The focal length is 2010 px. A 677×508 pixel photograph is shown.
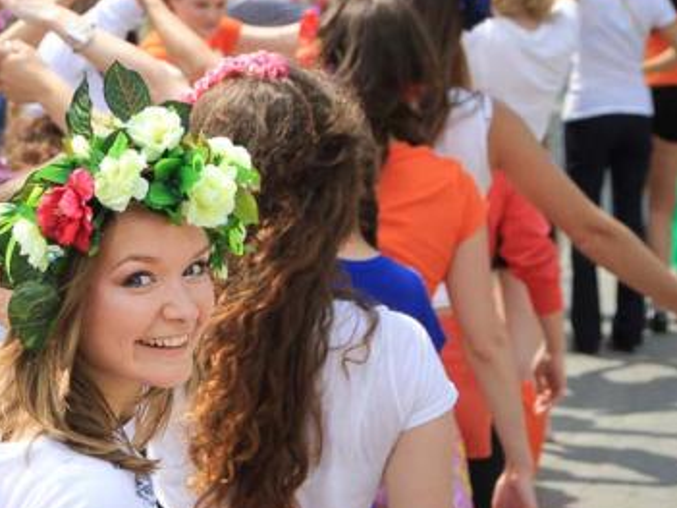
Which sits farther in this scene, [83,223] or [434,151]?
[434,151]

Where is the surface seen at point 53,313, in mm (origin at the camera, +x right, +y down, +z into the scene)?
(-372, 78, 2603)

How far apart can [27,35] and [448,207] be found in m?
1.43

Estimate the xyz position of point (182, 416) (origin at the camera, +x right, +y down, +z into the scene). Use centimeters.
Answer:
(-25, 26, 326)

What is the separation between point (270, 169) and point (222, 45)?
4208mm

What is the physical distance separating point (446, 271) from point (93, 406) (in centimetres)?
203

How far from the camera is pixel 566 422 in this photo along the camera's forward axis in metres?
9.04

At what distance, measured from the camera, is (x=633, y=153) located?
9944mm

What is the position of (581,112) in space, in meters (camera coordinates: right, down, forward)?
(1.19, -0.69, 9.94)

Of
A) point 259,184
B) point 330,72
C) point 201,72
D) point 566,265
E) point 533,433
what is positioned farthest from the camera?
point 566,265

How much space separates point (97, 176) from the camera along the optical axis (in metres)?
2.62

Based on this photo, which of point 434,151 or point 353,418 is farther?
point 434,151

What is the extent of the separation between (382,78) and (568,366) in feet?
18.6

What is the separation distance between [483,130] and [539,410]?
6.35 ft

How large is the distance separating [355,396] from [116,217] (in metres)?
0.73

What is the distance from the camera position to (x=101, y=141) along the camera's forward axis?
271 cm

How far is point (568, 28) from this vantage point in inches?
306

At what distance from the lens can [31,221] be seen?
8.65 ft

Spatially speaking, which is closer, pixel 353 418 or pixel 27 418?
pixel 27 418

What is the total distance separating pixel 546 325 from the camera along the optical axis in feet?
22.9

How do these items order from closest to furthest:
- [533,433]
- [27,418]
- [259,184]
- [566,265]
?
[27,418] → [259,184] → [533,433] → [566,265]

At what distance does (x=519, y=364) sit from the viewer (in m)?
7.35

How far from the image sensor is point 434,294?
15.7 feet
